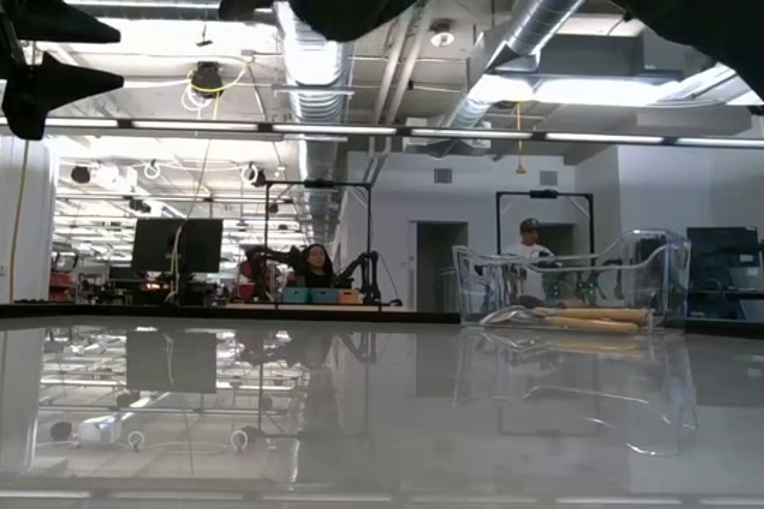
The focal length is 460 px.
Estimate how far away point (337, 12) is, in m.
0.231
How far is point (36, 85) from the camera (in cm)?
40.5
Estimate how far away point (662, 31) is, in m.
0.335
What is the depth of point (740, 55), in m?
0.327
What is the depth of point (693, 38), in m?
0.330
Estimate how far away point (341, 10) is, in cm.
22.9
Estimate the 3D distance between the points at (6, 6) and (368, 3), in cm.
28.7
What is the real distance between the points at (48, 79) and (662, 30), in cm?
49.7
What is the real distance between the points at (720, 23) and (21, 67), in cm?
53.8
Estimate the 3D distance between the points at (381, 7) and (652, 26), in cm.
23.5
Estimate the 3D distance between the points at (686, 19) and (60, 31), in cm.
45.7
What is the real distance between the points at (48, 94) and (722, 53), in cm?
53.3
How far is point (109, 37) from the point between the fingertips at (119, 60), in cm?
2.9
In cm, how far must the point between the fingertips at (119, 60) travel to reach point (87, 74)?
3.8
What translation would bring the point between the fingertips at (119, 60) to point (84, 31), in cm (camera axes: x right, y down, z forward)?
-1.0, -0.5, -4.1
